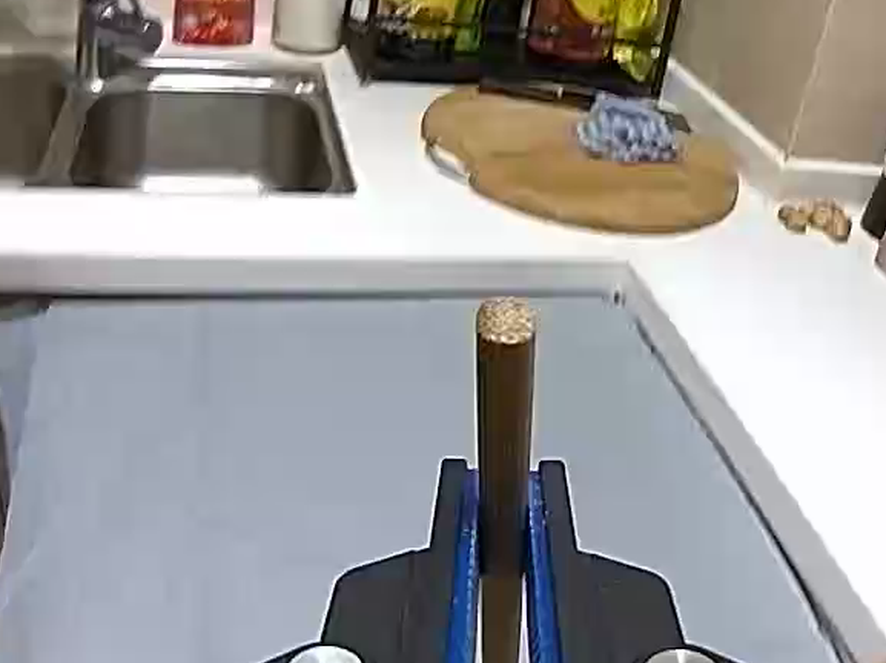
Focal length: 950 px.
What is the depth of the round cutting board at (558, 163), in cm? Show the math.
Actual span: about 34.2 cm
Edge pixels: (422, 134), (736, 201)
Apparent span = sqrt((736 - 422)^2 + (201 - 134)^2) = 321 px
Depth = focal length * actual span / apparent span = 950 * 34.2 / 321 = 101.2 cm
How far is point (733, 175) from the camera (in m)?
1.045
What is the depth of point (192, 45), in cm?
115.8
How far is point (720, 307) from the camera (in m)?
0.815
